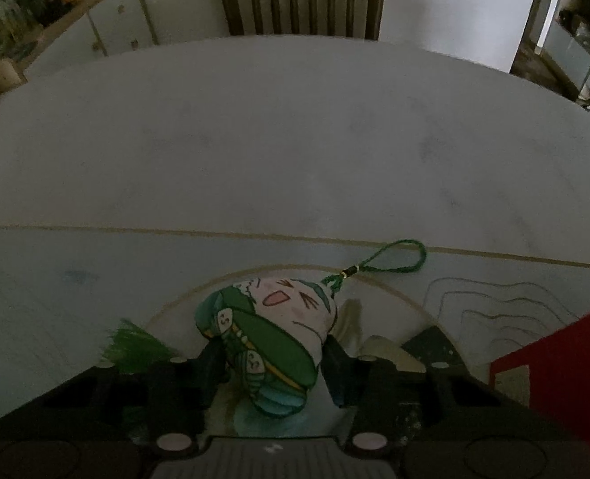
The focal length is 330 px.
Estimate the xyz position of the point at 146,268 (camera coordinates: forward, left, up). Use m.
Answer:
(0.206, 0.099, -0.018)

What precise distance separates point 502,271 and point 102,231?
11.57 inches

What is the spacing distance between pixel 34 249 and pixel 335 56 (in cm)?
35.0

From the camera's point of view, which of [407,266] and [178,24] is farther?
[178,24]

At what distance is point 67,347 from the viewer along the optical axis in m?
0.178

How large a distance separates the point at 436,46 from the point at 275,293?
1.128 m

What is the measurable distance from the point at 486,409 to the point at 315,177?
198 mm

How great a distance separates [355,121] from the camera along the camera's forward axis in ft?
0.877

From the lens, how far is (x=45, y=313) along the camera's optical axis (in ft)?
0.624

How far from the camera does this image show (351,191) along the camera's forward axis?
0.757 feet

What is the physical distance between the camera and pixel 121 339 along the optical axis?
0.178 metres

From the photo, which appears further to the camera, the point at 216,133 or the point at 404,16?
the point at 404,16

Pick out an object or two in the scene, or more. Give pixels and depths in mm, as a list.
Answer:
- table (275,146): 254 mm

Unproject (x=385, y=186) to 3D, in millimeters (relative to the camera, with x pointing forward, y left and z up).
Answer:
(233, -66, 40)

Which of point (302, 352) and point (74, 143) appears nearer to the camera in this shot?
point (302, 352)

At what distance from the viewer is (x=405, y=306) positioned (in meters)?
0.190

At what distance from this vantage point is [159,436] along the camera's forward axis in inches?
2.05

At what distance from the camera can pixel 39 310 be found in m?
0.191
